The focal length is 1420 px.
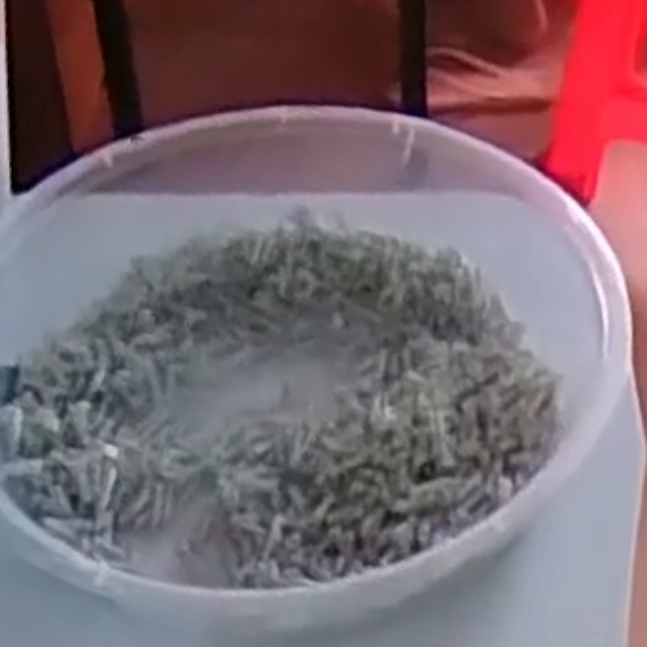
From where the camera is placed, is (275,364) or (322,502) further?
(275,364)

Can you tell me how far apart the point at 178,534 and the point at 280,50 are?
4.876 ft

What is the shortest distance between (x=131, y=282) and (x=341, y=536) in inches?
4.67

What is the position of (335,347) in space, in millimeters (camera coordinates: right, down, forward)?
(4, 7, 432)

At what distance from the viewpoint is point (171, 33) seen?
1741 mm

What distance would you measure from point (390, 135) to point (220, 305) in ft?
0.251

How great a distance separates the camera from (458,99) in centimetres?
184.9

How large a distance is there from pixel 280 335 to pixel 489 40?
174.6 centimetres

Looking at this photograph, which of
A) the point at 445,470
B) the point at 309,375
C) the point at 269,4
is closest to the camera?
the point at 445,470

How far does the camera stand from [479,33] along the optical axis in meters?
2.111

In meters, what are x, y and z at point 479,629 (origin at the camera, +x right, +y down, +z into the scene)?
(0.036, 0.071, 0.339)

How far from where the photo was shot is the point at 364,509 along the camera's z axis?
37.5 centimetres

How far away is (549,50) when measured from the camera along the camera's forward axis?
190.0 centimetres

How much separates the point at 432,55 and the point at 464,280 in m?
1.474

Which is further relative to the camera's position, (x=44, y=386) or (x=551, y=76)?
(x=551, y=76)

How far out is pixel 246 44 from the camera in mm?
1787

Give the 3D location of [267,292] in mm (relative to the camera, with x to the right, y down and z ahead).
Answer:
(-18, -10, 446)

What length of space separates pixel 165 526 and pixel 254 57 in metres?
1.473

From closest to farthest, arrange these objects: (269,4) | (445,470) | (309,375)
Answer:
1. (445,470)
2. (309,375)
3. (269,4)

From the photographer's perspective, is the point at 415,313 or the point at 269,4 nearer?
the point at 415,313

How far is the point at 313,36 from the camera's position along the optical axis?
1.827 metres

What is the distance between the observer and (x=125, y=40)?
172.3 centimetres

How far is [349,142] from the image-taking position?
454 mm
